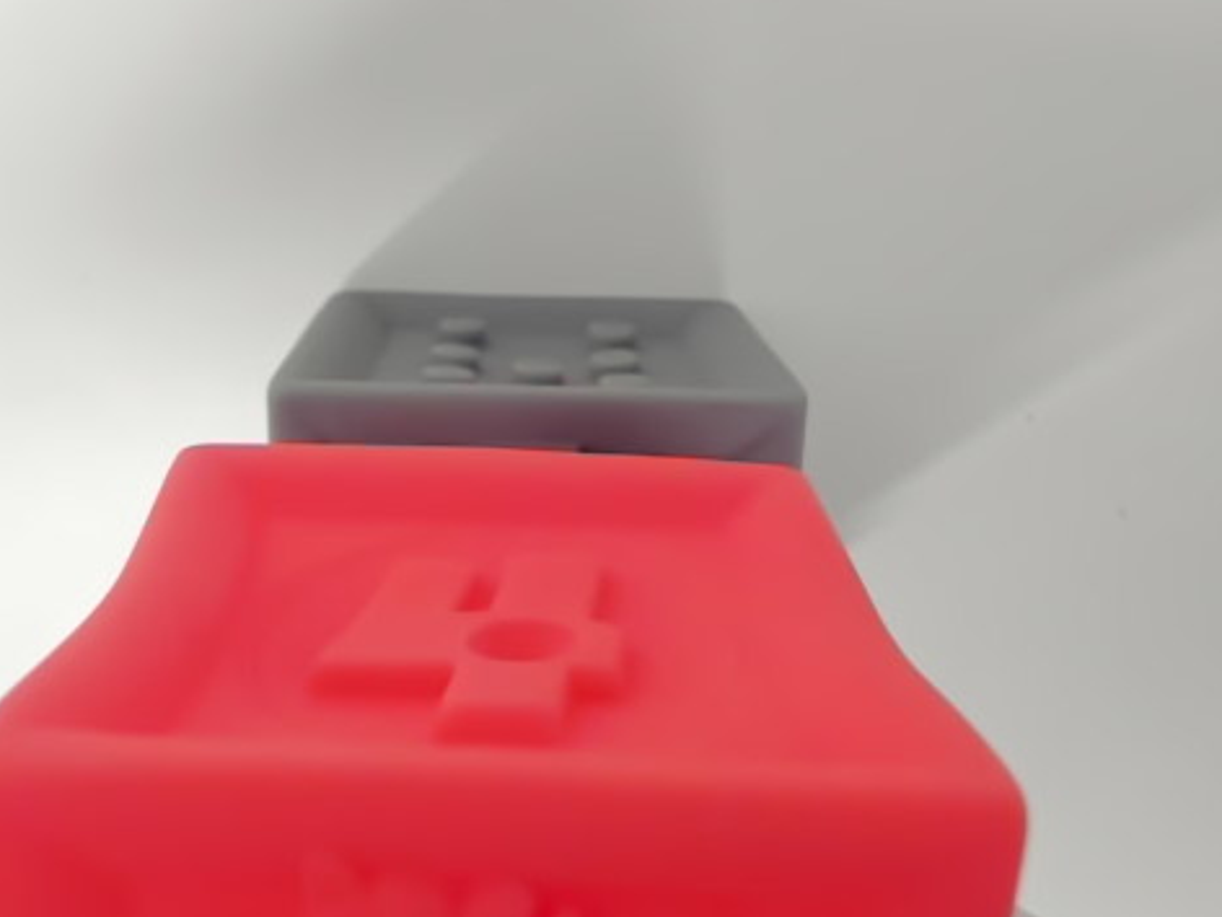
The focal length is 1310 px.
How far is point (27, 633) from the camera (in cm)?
19.7
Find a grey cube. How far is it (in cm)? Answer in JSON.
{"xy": [648, 369], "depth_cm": 15.4}
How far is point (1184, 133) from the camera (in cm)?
17.2
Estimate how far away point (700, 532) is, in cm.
10.2
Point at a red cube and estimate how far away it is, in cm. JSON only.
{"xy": [371, 793], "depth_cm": 6.8}
